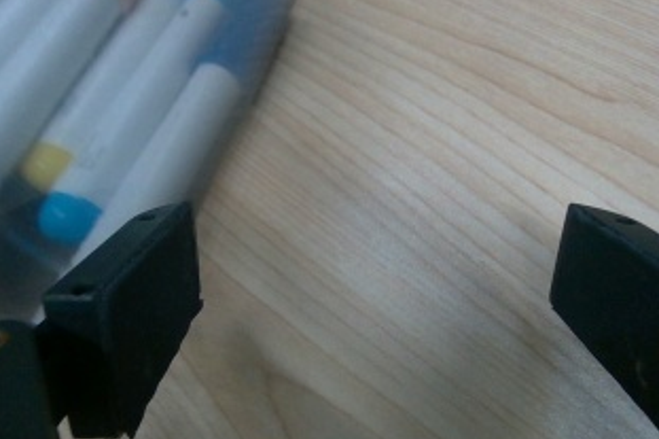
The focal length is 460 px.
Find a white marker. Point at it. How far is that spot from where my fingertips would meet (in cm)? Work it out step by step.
Where the fingertips would meet: pixel (366, 234), depth ≈ 11.2 cm
White marker: pixel (70, 130), depth ≈ 12.3 cm
Forward = object depth - fingertip depth = 12.3 - 11.2 = 1.1 cm
Right of the fingertips ≈ -7.8 cm
Down from the fingertips ≈ -2.7 cm
Distance = √(forward² + right² + down²) = √(1.1² + (-7.8)² + (-2.7)²) = 8.3 cm
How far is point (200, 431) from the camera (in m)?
0.10
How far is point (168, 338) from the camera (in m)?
0.08
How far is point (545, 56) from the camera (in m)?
0.15
